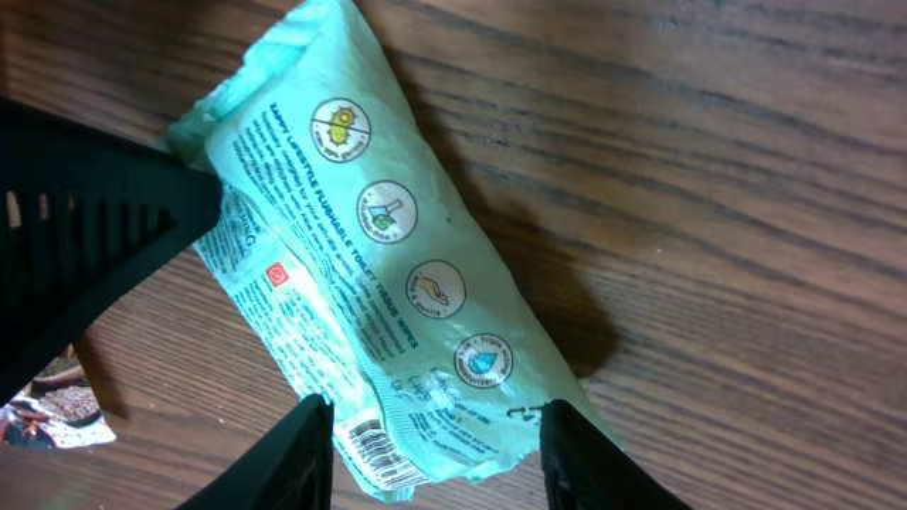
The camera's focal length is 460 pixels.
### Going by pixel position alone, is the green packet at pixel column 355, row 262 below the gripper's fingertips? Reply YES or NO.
NO

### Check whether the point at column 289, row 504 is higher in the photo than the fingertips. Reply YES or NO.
NO

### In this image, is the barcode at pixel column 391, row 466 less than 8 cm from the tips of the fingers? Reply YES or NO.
YES

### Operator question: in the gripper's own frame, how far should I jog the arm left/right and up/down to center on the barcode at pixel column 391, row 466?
1.5 cm left / 3.2 cm down

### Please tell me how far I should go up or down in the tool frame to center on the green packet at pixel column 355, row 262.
2.8 cm up

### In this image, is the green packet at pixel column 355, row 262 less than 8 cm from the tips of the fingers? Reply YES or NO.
YES

